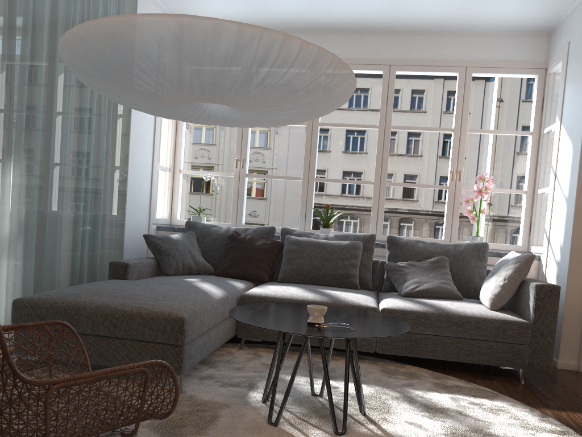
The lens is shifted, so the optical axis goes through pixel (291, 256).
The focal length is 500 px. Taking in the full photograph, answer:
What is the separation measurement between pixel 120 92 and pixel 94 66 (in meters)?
0.23

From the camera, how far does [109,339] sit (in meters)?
2.59

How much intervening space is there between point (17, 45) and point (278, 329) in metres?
2.22

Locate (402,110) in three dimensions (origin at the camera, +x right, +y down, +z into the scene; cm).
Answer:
(1264, -1655, 5717)

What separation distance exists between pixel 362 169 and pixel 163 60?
192 ft

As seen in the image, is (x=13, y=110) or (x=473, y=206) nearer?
(x=13, y=110)

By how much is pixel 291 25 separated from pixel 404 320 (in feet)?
10.1

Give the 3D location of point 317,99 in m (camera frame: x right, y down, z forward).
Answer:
(0.13, -0.75, 2.41)

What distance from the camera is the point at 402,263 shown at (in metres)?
4.01

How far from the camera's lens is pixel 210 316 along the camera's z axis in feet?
9.46

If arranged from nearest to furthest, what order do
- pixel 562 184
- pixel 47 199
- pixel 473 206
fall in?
pixel 47 199
pixel 562 184
pixel 473 206

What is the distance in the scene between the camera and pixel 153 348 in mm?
2543

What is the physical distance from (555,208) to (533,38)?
165 centimetres

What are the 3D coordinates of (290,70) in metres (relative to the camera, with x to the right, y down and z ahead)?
(0.00, -0.78, 2.10)

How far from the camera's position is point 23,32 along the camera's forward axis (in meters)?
2.83

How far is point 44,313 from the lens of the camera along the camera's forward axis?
2.61 metres

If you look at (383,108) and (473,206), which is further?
(473,206)

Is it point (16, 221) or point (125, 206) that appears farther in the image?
point (125, 206)

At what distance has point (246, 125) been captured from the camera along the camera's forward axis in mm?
2873

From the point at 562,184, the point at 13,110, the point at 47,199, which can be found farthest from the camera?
the point at 562,184

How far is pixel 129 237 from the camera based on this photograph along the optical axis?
14.1ft

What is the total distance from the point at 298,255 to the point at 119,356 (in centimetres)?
186

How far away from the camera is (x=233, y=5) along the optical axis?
4.42 m
